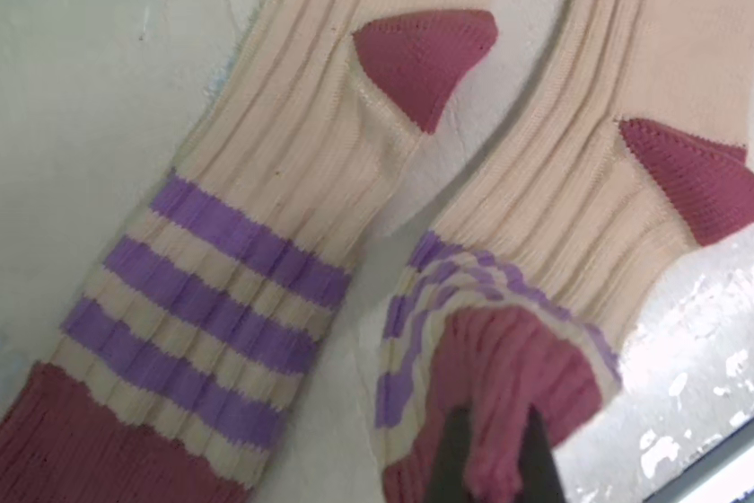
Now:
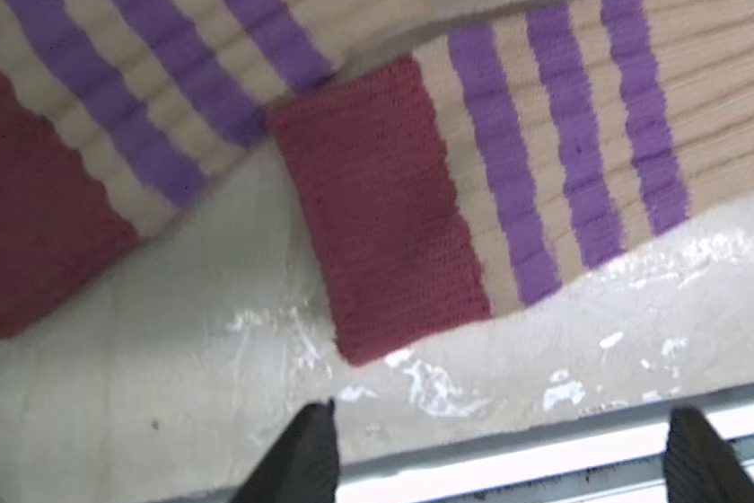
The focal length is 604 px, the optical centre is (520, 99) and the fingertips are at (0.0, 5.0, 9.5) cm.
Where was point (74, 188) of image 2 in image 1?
[184, 471]
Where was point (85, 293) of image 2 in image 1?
out of view
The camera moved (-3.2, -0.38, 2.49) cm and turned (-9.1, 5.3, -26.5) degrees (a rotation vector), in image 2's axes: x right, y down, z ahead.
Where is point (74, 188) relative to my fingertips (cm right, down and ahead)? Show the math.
Same point in image 1: (184, 471)
Lens distortion: small, but non-square pixels can throw off triangulation
Depth by eye ≈ 14.8 cm
Right of the camera ≈ -10.9 cm
Down from the camera ≈ 2.0 cm
Offset = (right, down, depth) − fingertips = (-10.9, 2.0, 14.8) − (0.0, 5.0, 9.5) = (-10.9, -3.0, 5.3) cm
Would the fingertips close on that exact spot? no
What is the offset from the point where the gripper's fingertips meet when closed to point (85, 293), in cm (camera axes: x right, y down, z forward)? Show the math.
Same point in image 1: out of view, so can't triangulate
Depth by eye ≈ 15.7 cm
Right of the camera ≈ -11.3 cm
Down from the camera ≈ 4.7 cm
Offset = (right, down, depth) − fingertips = (-11.3, 4.7, 15.7) − (0.0, 5.0, 9.5) = (-11.3, -0.3, 6.2) cm
Would the fingertips close on that exact spot? no
